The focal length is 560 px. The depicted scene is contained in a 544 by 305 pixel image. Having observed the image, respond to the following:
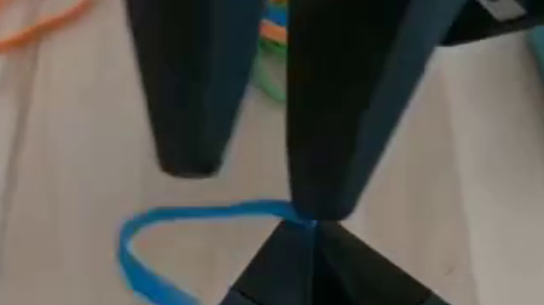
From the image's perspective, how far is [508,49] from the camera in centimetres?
29.5

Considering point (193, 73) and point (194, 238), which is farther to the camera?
point (194, 238)

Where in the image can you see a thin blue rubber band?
(163,257)

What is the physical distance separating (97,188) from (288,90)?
0.118 meters

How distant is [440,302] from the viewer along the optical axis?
0.073 m

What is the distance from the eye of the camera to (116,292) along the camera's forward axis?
201 mm

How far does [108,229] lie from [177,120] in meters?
0.139

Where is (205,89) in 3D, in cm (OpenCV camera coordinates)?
(-0.9, -0.9, 7.9)

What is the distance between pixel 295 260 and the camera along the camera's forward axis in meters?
0.086

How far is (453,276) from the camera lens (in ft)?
0.772

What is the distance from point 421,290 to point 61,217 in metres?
0.162

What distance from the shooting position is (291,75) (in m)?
0.124

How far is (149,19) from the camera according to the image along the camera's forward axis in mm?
88

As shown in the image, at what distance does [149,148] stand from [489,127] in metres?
0.160

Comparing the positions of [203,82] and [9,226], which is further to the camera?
[9,226]

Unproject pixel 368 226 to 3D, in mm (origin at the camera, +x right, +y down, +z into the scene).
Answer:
(40, 31, 235)

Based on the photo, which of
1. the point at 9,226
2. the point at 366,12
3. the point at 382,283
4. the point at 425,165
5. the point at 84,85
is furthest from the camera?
the point at 425,165

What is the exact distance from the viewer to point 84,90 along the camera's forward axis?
0.229 m
